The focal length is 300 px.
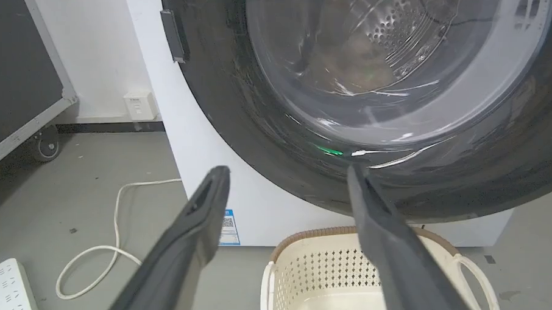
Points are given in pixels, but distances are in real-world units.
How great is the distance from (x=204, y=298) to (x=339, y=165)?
38.4 cm

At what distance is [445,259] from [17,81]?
1.188 metres

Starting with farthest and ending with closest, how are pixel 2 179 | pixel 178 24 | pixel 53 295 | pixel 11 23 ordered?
pixel 2 179, pixel 11 23, pixel 53 295, pixel 178 24

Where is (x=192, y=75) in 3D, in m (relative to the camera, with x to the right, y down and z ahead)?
(-0.107, -0.104, 0.392)

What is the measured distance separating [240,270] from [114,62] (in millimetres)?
851

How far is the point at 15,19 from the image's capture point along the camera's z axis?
882 mm

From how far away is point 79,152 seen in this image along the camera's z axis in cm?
111.9

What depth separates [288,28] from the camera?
1.341 feet

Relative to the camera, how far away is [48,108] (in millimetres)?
1012

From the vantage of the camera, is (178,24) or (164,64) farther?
(164,64)

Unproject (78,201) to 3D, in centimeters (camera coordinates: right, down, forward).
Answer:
(-57.3, 13.6, 88.3)

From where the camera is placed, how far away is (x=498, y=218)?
0.530 meters

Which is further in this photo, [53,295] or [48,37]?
[48,37]

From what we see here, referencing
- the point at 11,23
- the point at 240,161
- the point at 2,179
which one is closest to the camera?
the point at 240,161

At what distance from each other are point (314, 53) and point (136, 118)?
90.9 centimetres

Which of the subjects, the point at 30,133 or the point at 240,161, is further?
the point at 30,133

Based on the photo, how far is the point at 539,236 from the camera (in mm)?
620

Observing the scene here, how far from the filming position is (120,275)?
0.649 m

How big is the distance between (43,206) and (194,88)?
2.560ft

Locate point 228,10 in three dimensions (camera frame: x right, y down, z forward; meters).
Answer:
(-0.058, -0.178, 0.368)

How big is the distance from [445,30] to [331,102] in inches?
7.22

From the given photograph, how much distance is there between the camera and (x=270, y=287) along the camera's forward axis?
444mm

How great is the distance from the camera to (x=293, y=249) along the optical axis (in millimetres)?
499
